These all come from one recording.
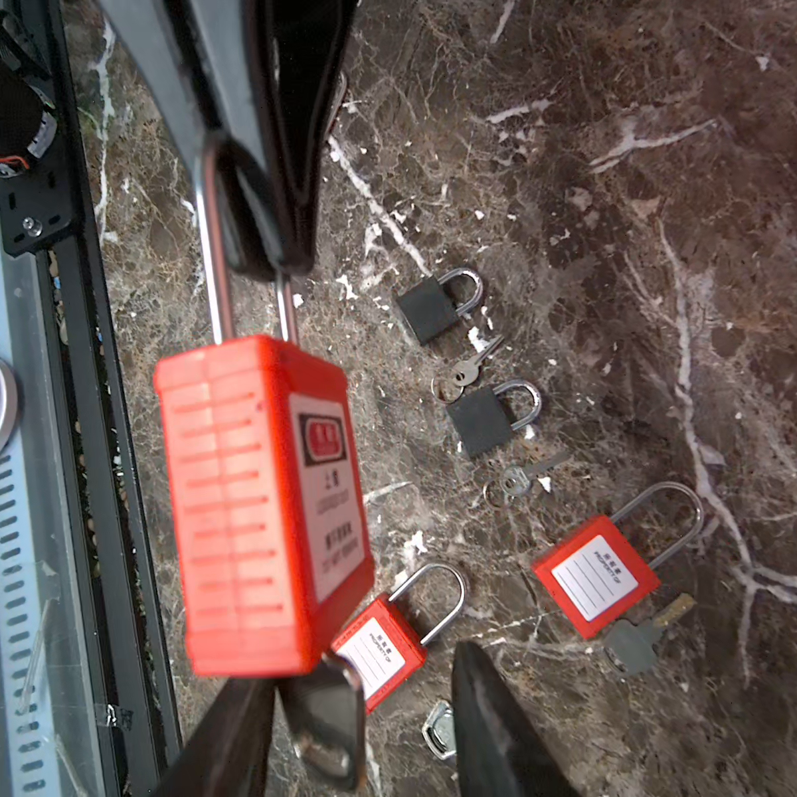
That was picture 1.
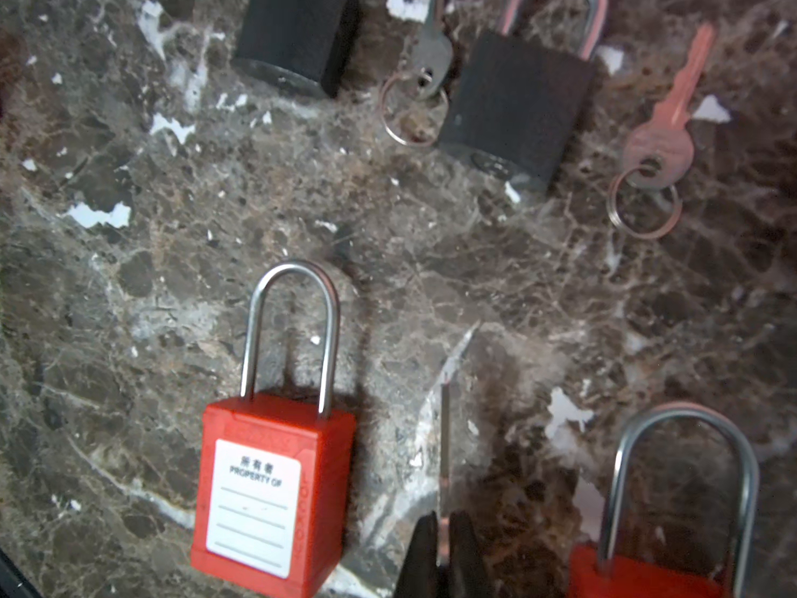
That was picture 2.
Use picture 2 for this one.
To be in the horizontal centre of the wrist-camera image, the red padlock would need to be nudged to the right.
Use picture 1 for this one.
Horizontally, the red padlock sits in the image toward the right.
